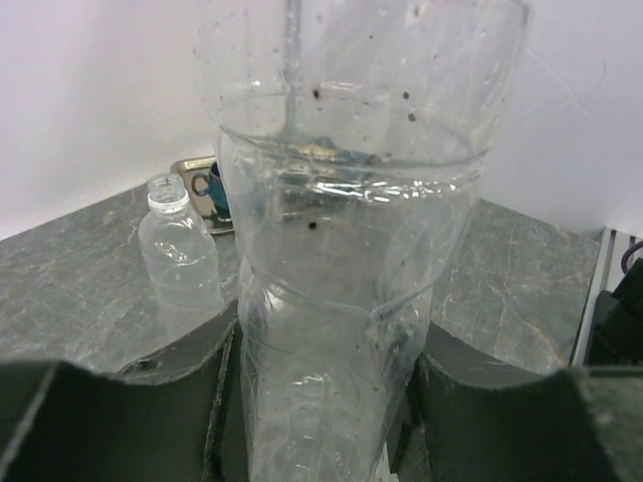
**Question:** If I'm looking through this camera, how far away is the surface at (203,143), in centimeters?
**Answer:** About 82.1 centimeters.

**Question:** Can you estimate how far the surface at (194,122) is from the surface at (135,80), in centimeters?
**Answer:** roughly 14.4 centimeters

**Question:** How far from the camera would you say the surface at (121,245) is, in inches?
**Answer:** That's 22.2 inches.

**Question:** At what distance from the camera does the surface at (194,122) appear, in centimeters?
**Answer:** It's 78.2 centimeters away.

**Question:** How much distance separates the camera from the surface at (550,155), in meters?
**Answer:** About 0.689 meters from the camera.

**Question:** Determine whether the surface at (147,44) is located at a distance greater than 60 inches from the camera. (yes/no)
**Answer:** No.

